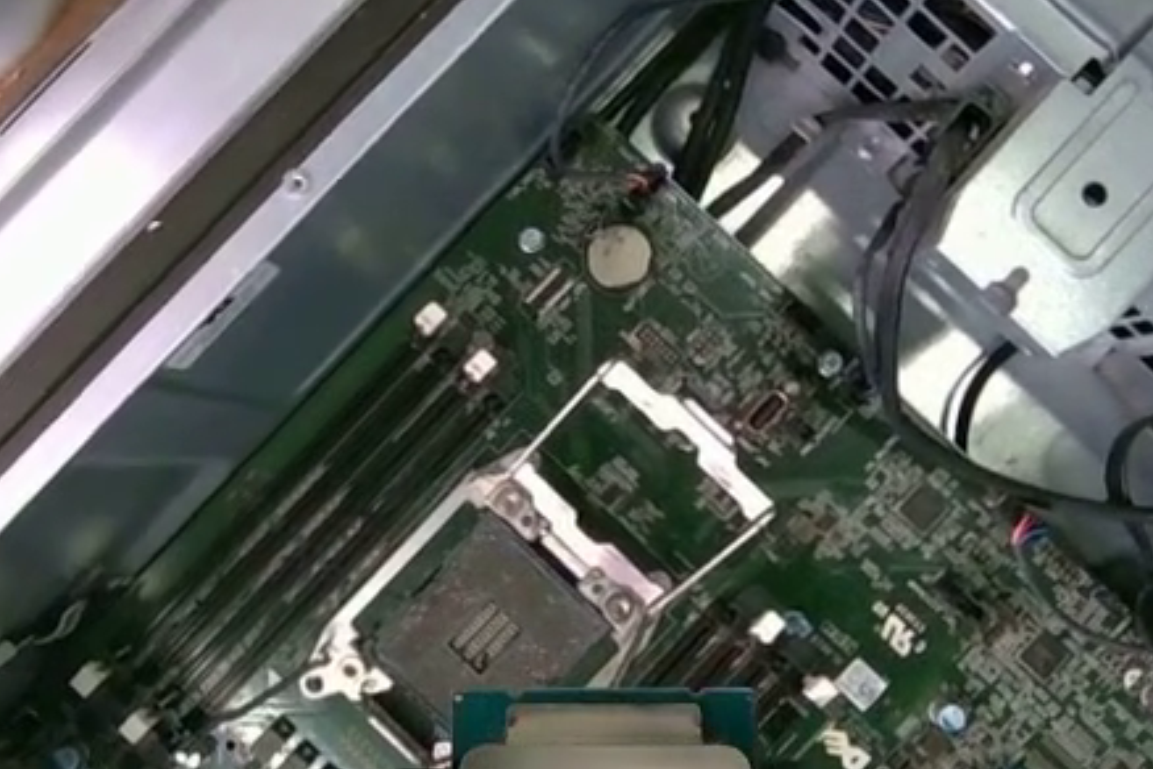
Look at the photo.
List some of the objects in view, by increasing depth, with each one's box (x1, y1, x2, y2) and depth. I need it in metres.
- black cable: [950, 340, 1019, 453]; 0.331 m
- black cable: [705, 100, 961, 219]; 0.346 m

